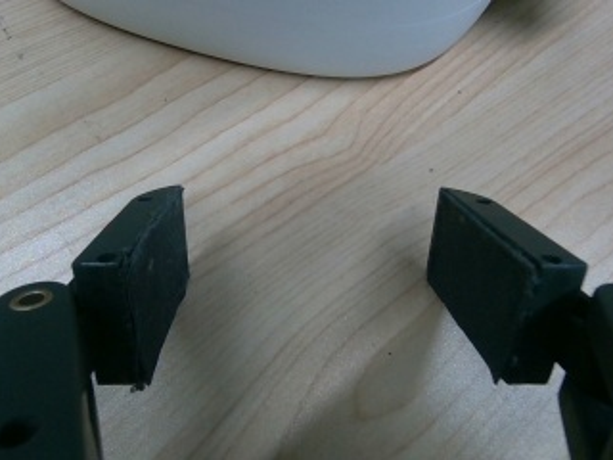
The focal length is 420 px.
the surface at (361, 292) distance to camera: 0.11 m
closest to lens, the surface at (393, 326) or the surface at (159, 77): The surface at (393, 326)
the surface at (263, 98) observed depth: 0.13 m
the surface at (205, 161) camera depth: 0.12 m
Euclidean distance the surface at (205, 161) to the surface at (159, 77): 0.04 m
